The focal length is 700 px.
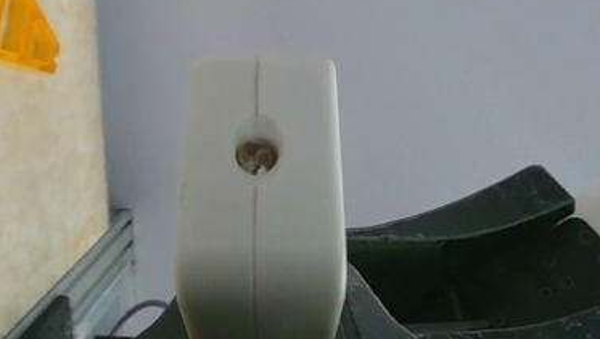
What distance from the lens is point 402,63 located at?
815 millimetres

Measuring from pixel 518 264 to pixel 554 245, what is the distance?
0.046ft

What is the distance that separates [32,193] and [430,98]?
45.3cm

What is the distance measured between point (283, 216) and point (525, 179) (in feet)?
0.60

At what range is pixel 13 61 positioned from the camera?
0.58 metres

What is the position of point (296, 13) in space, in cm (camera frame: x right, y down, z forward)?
(-0.5, -18.0, 81.2)

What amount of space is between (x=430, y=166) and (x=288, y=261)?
0.78 meters

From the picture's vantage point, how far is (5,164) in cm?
60.0

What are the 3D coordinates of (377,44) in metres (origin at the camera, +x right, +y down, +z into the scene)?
(0.088, -0.145, 0.813)

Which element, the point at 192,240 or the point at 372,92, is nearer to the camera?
the point at 192,240

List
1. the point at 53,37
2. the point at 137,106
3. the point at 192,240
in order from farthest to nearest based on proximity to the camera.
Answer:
the point at 137,106 → the point at 53,37 → the point at 192,240

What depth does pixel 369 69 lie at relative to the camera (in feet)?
2.70

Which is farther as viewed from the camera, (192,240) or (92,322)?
(92,322)

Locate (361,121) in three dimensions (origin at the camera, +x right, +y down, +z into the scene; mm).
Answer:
(73, -58, 843)

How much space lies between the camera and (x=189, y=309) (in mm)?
87

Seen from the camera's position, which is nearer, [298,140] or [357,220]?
[298,140]

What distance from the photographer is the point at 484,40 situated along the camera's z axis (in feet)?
2.61

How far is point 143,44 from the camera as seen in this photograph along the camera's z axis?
0.84 m

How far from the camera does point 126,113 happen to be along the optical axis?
87.5cm

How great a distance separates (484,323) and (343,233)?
0.16m

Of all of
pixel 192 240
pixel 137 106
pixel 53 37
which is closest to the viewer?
pixel 192 240

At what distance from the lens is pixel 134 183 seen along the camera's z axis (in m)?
0.91
